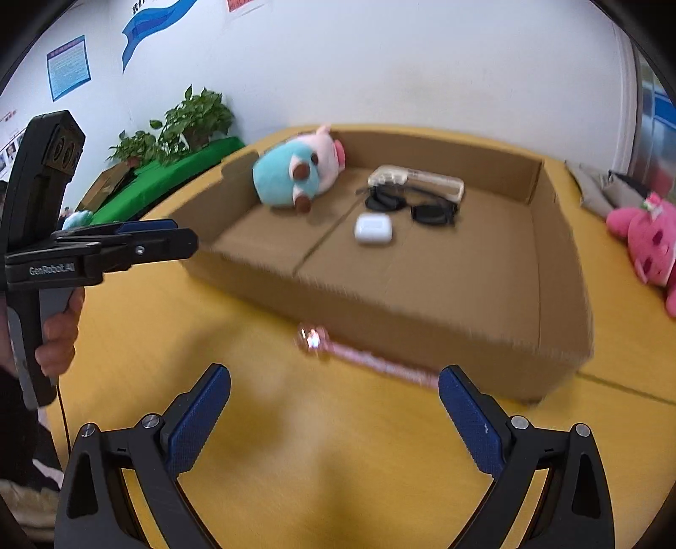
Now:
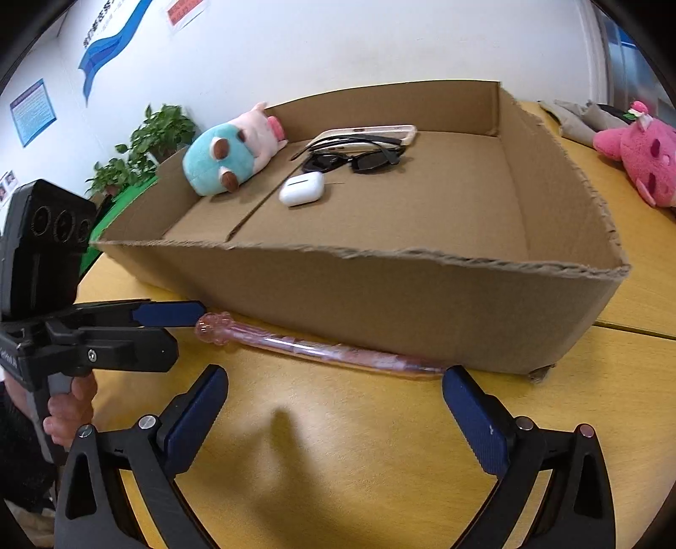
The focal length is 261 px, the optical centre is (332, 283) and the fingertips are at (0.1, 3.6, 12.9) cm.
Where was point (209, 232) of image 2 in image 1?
[279, 248]
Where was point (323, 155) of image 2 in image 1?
[384, 195]
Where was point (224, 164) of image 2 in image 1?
[298, 184]
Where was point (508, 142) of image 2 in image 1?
[537, 217]
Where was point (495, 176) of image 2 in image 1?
[523, 248]
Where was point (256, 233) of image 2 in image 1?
[331, 265]
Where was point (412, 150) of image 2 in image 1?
[462, 208]
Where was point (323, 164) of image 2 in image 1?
[382, 201]
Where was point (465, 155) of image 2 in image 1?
[503, 222]
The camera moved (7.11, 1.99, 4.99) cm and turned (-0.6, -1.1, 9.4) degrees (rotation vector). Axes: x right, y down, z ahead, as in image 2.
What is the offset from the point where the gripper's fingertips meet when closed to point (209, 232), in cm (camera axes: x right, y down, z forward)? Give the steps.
In image 1: (279, 248)
Lens distortion: too large to triangulate
Depth by eye ≈ 26.6 cm
Right of the camera ≈ -13.8 cm
Down from the camera ≈ -5.7 cm
From the fingertips = (right, down, depth) - fingertips = (-13.8, -5.7, 26.6) - (0.1, 3.6, 12.9) = (-13.9, -9.3, 13.7) cm
Between the fingers? no
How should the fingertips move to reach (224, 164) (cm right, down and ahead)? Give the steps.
In image 1: (298, 184)
Lens distortion: too large to triangulate
Depth by eye ≈ 27.5 cm
Right of the camera ≈ -13.3 cm
Down from the camera ≈ -14.6 cm
From the fingertips = (right, down, depth) - fingertips = (-13.3, -14.6, 27.5) - (0.1, 3.6, 12.9) = (-13.4, -18.2, 14.6) cm
Between the fingers? no
